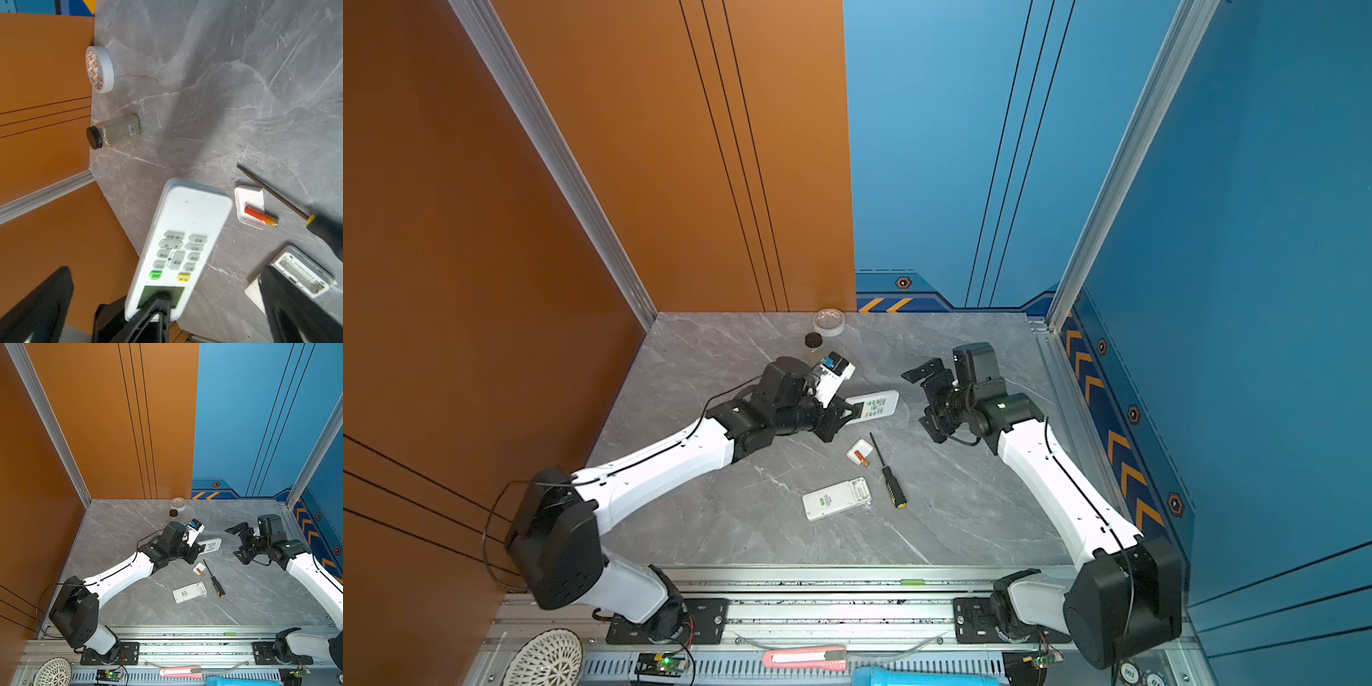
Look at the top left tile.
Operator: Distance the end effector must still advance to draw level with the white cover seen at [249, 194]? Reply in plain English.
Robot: Along the tool axis, the white cover seen at [249, 194] sits beyond the tool tip by 16.0 centimeters.
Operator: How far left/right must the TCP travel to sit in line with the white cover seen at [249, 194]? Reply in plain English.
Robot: In the left-right direction, the white cover seen at [249, 194] is displaced from the claw by 11.9 centimeters right.
